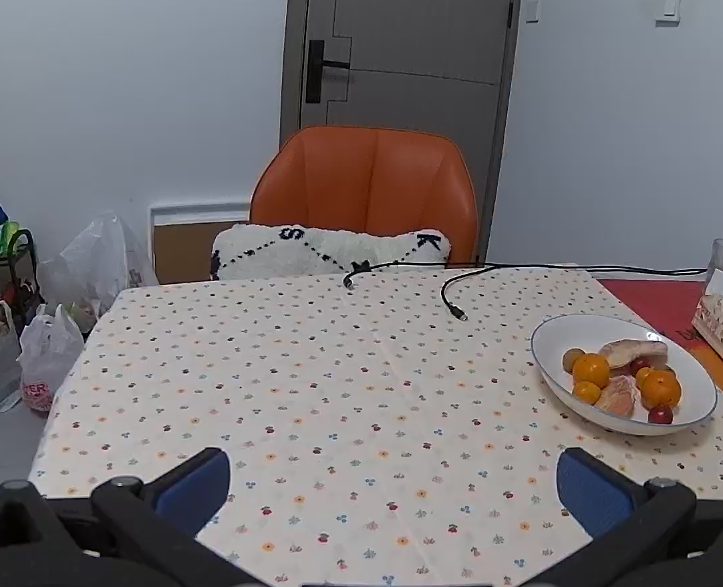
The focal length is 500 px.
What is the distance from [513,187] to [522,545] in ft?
5.800

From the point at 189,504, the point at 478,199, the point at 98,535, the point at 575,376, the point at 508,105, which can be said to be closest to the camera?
the point at 98,535

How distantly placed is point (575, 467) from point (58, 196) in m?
1.994

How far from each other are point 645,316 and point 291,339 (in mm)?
504

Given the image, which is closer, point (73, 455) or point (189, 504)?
point (189, 504)

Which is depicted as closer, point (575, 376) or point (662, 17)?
point (575, 376)

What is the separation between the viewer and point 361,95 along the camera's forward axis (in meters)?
1.760

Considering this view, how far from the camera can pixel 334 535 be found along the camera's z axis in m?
0.306

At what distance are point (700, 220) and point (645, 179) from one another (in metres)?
0.232

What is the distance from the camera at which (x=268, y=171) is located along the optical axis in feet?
3.426

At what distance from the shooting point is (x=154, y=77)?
1563 millimetres

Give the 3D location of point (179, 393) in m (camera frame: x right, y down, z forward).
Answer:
(-0.172, 0.090, 0.439)

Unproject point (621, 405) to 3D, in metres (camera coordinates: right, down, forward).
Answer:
(0.241, 0.102, 0.409)

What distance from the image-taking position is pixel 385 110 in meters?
1.804

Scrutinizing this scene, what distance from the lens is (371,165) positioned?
108.1cm

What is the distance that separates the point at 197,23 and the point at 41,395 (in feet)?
4.493

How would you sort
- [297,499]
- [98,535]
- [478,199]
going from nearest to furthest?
1. [98,535]
2. [297,499]
3. [478,199]

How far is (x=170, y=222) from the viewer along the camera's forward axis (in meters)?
1.716

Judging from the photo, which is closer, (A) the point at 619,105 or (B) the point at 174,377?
(B) the point at 174,377

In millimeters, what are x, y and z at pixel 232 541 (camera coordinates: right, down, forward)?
(-89, 163, 295)

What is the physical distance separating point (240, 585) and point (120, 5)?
1.931 m

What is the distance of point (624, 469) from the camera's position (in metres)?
0.363

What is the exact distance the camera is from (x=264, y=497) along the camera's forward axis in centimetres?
33.3
